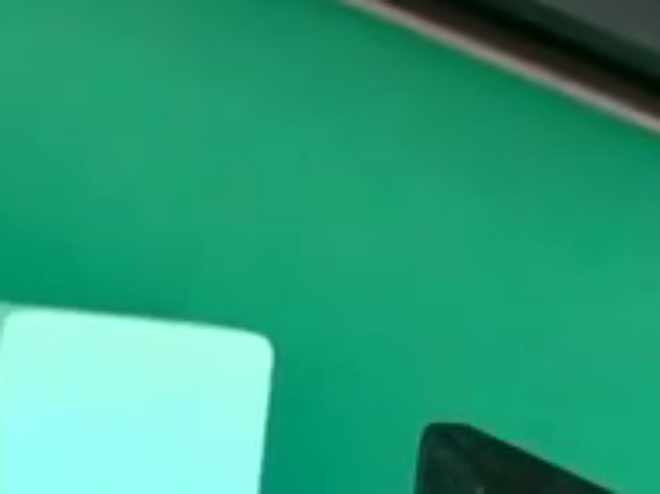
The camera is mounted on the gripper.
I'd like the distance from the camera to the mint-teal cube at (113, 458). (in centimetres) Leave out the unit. 11.1
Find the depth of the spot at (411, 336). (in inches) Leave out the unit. 6.2
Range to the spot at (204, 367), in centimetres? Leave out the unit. 11.7
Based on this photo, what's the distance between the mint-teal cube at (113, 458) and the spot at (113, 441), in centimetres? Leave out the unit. 0.2
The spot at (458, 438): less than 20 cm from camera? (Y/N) Y.
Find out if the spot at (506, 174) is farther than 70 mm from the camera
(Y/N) Y.
